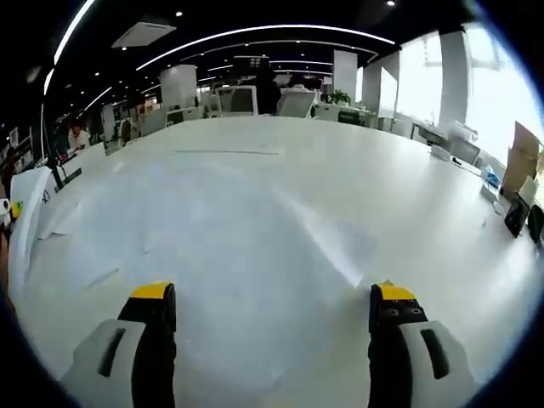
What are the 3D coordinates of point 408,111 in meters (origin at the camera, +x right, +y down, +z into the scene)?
(2.671, -1.862, 2.374)

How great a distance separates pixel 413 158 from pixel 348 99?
308.1cm

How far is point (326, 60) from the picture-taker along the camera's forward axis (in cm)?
434.3

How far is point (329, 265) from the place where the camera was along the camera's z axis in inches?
5.18

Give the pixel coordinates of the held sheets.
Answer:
(25, 212)

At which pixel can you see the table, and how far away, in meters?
(255, 132), 0.518 meters

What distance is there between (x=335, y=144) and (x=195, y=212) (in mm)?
371

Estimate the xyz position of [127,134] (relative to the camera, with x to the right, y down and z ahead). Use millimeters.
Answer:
(-2015, -1003, 1736)

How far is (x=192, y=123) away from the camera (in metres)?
0.813

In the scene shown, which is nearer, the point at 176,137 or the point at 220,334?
the point at 220,334

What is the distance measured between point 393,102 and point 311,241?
267.3 cm

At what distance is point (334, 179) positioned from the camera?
25.1 cm

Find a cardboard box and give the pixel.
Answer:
[518,157]

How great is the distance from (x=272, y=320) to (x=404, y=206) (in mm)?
219

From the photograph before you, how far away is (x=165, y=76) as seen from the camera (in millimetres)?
4317

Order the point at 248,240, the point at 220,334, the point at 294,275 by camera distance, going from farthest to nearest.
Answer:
the point at 248,240 → the point at 294,275 → the point at 220,334

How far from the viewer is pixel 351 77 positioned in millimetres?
3877

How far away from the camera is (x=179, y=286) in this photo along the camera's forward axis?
11.3cm

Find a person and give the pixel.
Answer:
(81, 136)

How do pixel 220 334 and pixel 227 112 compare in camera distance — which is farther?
pixel 227 112

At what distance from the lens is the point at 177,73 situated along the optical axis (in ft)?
14.106
